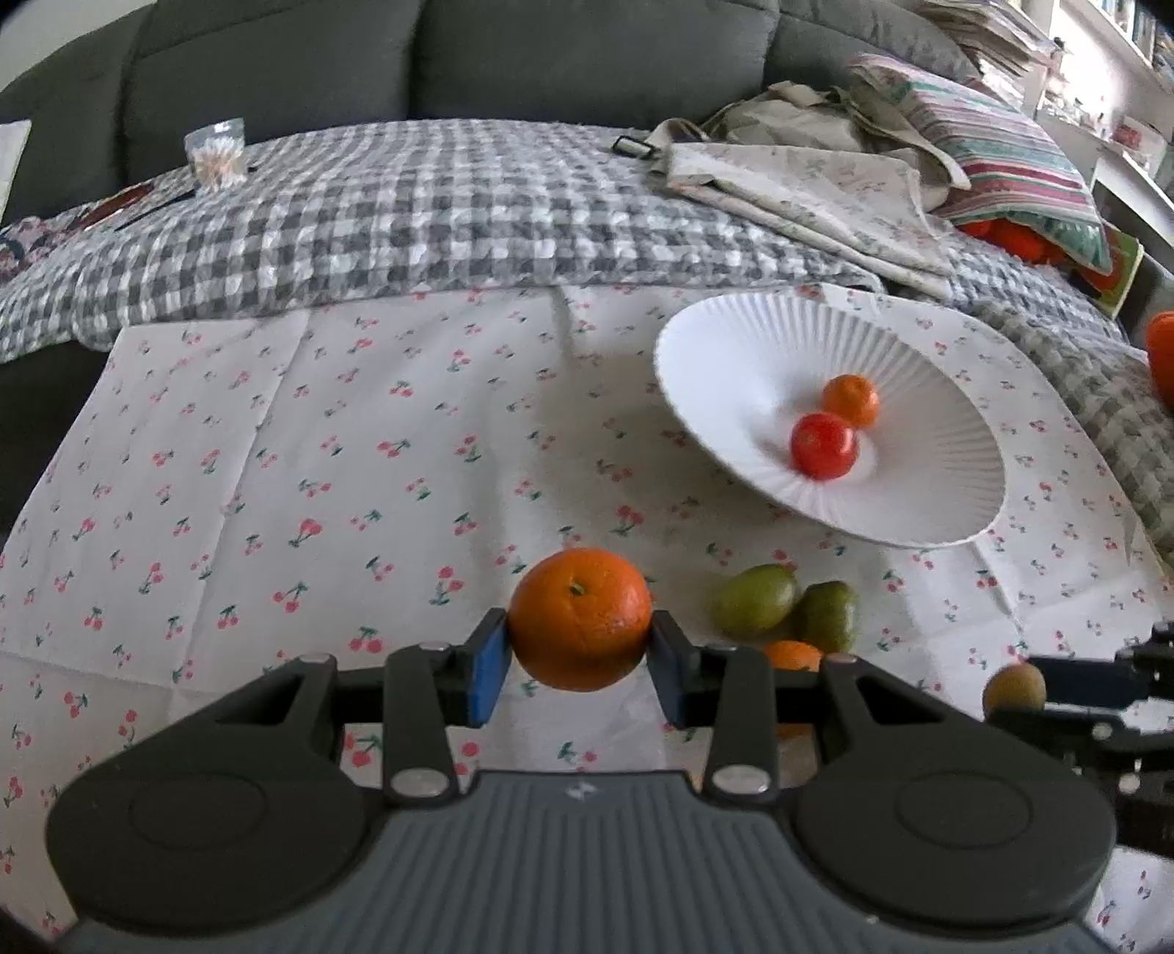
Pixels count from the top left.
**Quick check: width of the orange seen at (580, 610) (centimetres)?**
About 3.5 centimetres.

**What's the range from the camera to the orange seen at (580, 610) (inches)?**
About 5.0 inches.

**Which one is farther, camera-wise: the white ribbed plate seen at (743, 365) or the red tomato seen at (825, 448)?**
The white ribbed plate.

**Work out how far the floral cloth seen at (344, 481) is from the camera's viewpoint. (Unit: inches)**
About 10.2 inches.

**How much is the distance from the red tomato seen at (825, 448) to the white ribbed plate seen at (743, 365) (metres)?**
About 0.083 metres.

